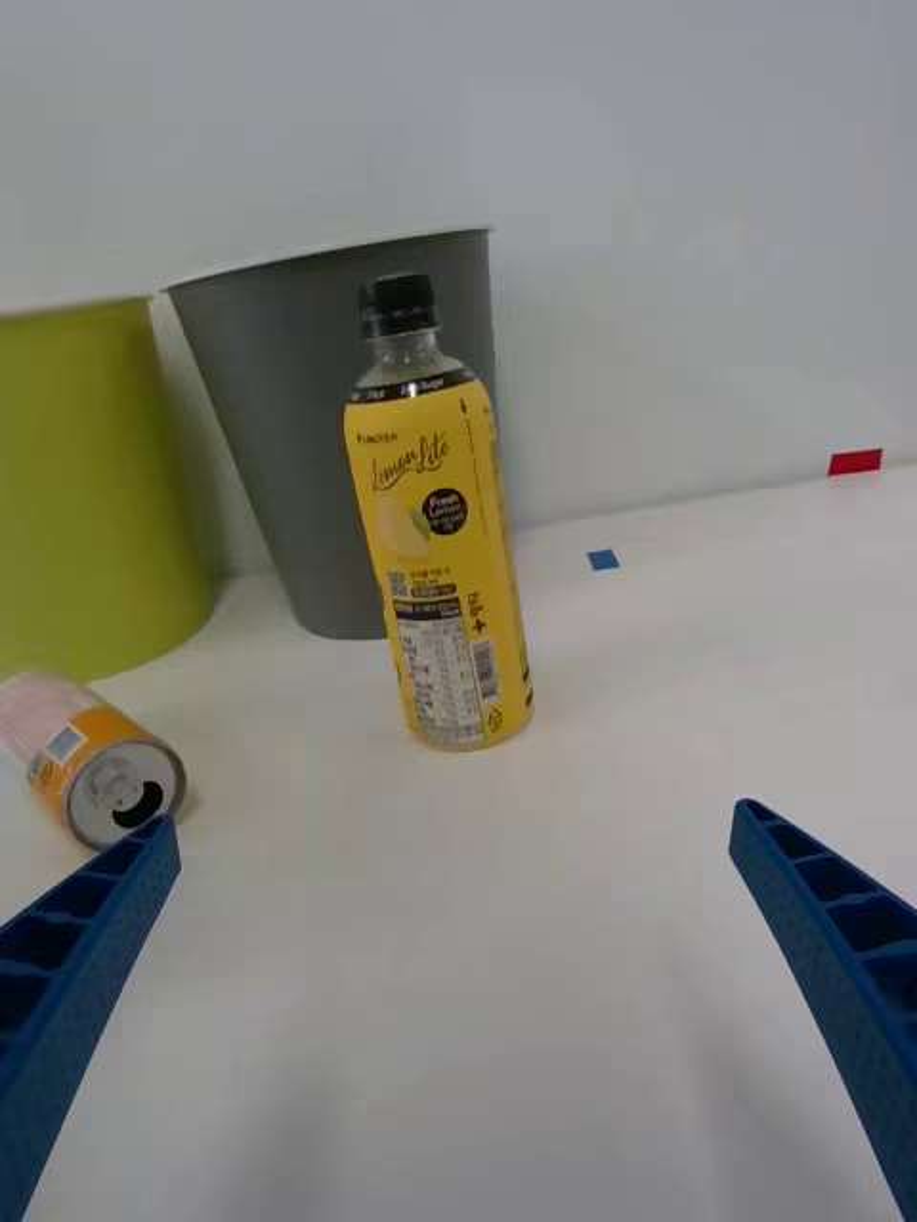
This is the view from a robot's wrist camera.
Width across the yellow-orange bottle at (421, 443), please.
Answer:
around 2.4 in
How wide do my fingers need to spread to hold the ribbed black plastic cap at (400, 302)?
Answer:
around 0.8 in
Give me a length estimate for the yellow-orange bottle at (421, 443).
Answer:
around 8.0 in
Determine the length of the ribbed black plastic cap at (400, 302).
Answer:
around 1.2 in
